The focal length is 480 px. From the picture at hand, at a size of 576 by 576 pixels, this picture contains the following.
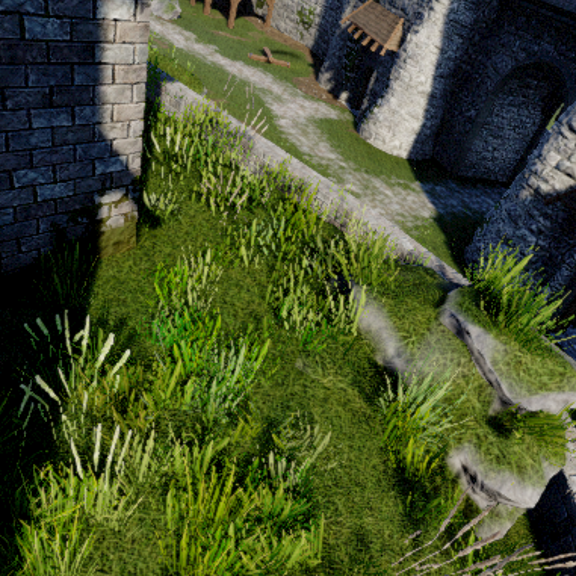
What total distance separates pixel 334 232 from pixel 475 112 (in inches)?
796

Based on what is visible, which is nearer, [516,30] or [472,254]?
[472,254]

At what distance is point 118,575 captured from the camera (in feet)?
11.2

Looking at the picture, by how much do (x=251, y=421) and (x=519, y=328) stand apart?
306 centimetres

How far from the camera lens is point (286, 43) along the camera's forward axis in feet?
124

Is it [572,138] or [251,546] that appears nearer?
[251,546]

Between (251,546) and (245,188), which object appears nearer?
(251,546)

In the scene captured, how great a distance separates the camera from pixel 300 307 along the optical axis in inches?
226

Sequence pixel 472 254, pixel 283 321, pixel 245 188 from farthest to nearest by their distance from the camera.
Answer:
pixel 472 254 > pixel 245 188 > pixel 283 321

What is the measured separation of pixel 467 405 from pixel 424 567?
1.84 m

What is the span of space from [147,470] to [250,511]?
0.91 metres

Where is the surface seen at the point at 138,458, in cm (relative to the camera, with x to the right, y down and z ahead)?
(-118, 135, 386)

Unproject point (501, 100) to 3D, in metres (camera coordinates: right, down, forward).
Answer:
(10.50, -9.20, 23.52)

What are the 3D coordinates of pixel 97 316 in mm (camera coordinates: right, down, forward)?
(-2000, 304, 5142)

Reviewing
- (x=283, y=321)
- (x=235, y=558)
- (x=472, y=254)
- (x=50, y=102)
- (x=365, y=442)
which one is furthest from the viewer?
(x=472, y=254)

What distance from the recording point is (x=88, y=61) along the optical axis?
432 centimetres

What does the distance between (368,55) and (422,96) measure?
6564 mm

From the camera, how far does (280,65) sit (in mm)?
33416

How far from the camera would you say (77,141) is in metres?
4.70

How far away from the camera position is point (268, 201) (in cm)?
769

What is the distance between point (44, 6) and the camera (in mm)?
3836

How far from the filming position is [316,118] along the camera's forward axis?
89.1 ft

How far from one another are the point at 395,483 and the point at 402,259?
4412 millimetres
